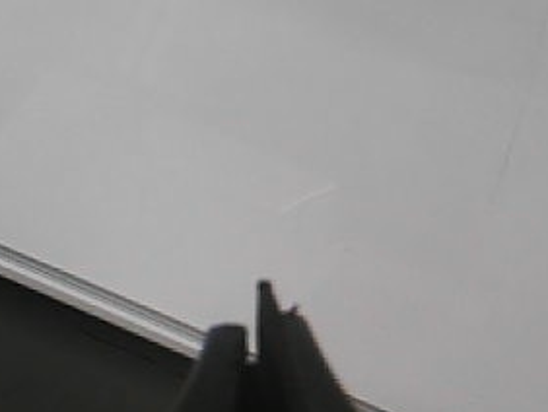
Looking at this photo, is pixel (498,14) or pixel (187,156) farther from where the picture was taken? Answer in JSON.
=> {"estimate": "pixel (187,156)"}
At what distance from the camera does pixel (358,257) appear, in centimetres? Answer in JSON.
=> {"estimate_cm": 44.3}
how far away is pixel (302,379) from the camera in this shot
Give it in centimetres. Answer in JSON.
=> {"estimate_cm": 9.8}
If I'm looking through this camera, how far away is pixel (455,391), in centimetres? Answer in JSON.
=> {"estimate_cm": 46.0}
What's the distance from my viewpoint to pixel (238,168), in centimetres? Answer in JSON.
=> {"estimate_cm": 43.9}
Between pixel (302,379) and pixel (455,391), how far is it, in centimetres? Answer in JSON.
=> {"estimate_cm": 37.8}
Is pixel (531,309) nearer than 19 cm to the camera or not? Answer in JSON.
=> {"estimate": false}
